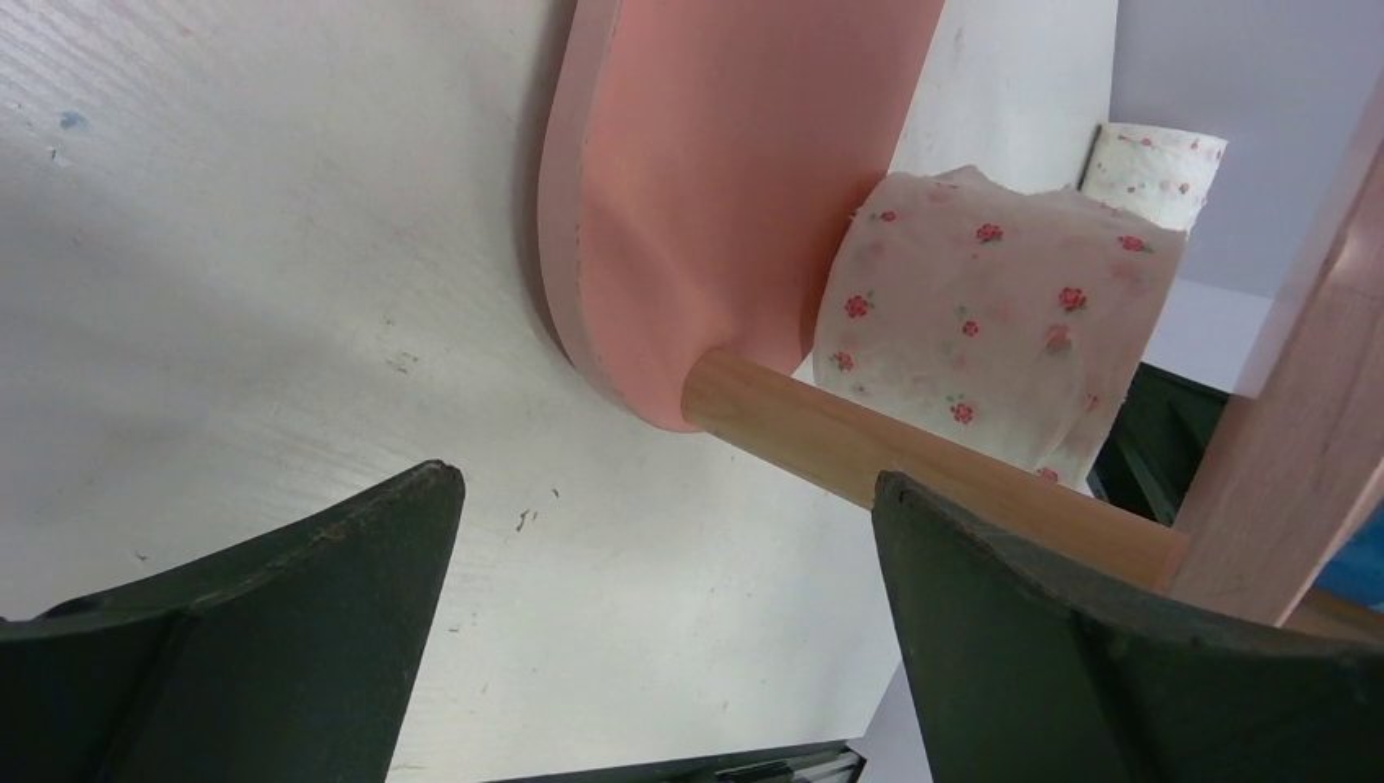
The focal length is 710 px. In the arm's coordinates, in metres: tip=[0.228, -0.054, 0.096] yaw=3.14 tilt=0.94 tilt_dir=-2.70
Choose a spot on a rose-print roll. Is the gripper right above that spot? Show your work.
Rose-print roll: at (996, 286)
Going straight down, the gripper lands at: (424, 356)
Gap right in the picture ~ 0.168 m
Gap up in the picture ~ -0.004 m
Picture right, in the arm's axes = (cos(yaw), sin(yaw)) = (cos(3.14), sin(3.14)) = (-1.000, 0.002)
Picture up, in the arm's axes = (-sin(yaw), cos(yaw)) = (-0.002, -1.000)
Move = gap right * picture right + gap up * picture up = 0.168 * (-1.000, 0.002) + (-0.004) * (-0.002, -1.000) = (-0.168, 0.004) m
Target = tip + move = (0.228, -0.054) + (-0.168, 0.004) = (0.060, -0.050) m
Length of the move = sqrt((-0.168)**2 + 0.004**2) = 0.168 m
Lined up (within 0.02 m)? 0.168 >= 0.02, so no
